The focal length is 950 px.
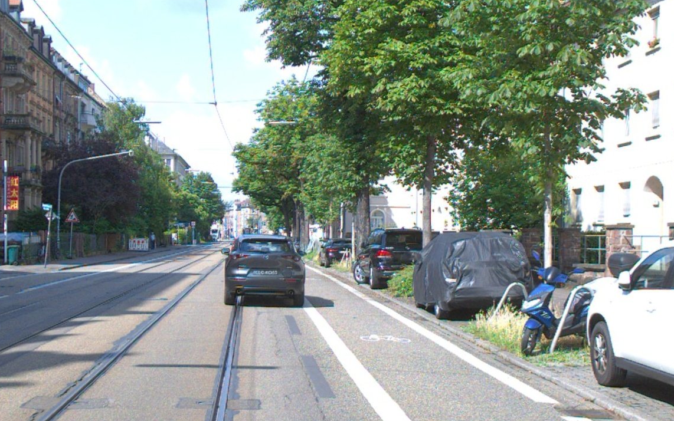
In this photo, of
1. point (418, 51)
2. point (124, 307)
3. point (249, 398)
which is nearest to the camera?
point (249, 398)

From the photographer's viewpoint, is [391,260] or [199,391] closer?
[199,391]

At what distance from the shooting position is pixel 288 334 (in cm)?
1485

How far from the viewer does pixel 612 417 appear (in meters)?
9.02

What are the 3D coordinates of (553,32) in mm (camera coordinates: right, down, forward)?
(3286, -2584, 14804)

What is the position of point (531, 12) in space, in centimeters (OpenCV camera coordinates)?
(289, -282, 1450)

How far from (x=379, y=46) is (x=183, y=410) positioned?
17507mm

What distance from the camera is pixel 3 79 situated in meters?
64.8

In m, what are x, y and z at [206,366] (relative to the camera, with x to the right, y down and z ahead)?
(-1.52, 1.73, 11.01)

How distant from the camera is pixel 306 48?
34528mm

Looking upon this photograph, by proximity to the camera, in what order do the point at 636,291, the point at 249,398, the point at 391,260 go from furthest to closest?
the point at 391,260, the point at 636,291, the point at 249,398

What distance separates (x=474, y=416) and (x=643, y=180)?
29.9 meters

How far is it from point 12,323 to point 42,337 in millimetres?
2382

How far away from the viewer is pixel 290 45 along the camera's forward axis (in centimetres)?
3485

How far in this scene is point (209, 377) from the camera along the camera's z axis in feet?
33.5

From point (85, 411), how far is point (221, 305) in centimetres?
1220

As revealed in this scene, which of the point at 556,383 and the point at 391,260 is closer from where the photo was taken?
the point at 556,383

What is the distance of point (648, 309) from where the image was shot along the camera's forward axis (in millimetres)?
9694

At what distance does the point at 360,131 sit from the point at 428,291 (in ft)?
57.4

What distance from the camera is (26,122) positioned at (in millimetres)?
64988

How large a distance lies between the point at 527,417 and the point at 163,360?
4753mm

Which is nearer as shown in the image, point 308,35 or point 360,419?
point 360,419

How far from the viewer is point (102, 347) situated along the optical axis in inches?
509
